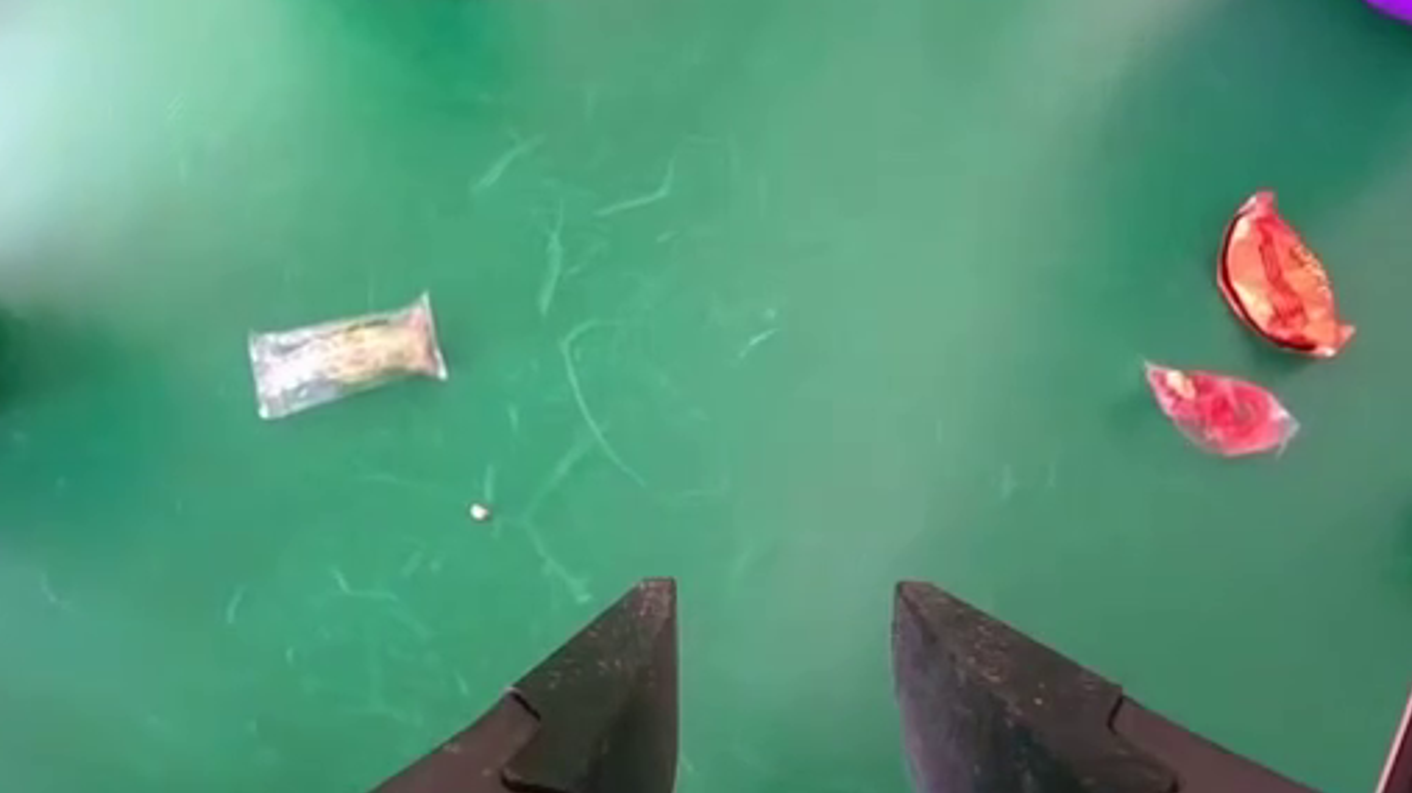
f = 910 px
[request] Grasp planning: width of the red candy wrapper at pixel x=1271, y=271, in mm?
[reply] 40 mm.
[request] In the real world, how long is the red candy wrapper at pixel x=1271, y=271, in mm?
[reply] 69 mm.
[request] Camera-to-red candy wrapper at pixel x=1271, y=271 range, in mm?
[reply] 389 mm.
